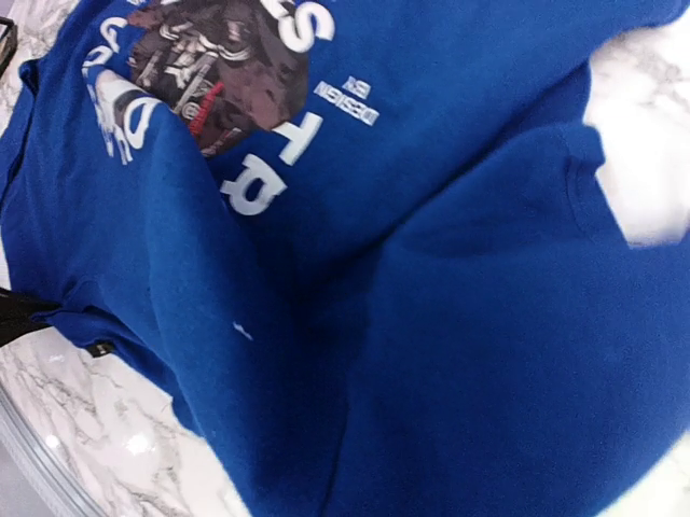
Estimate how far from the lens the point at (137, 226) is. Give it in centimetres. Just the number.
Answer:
19.3
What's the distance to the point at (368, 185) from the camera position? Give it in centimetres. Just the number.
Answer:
16.4
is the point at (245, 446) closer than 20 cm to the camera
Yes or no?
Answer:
yes
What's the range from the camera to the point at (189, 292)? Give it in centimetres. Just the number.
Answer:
13.2
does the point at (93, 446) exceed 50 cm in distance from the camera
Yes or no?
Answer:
no
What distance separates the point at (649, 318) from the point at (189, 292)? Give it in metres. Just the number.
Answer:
0.186
